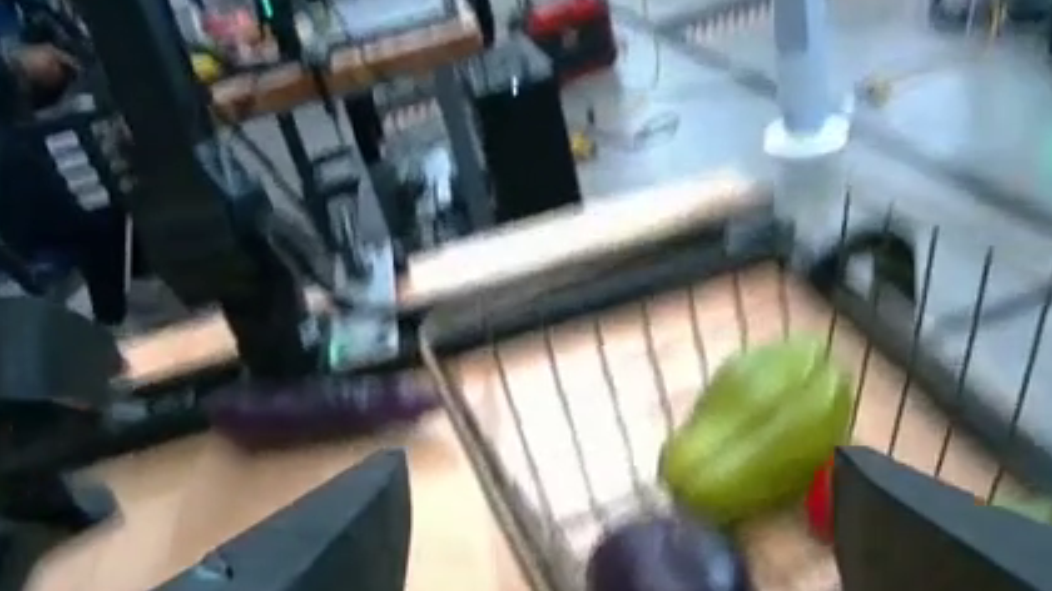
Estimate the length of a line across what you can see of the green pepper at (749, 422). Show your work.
True size ~ 6.3 cm
Edge pixels: (706, 388), (812, 472)
Size in pixels = sqrt((812 - 706)**2 + (472 - 388)**2) = 135 px
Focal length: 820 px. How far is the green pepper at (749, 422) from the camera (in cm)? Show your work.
Depth = focal length * true size / size in pixels = 820 * 6.3 / 135 = 38.3 cm
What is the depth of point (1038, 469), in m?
0.362
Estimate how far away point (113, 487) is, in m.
0.556
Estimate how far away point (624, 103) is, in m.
3.840
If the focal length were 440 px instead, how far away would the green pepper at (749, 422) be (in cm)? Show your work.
Depth = focal length * true size / size in pixels = 440 * 6.3 / 135 = 20.5 cm
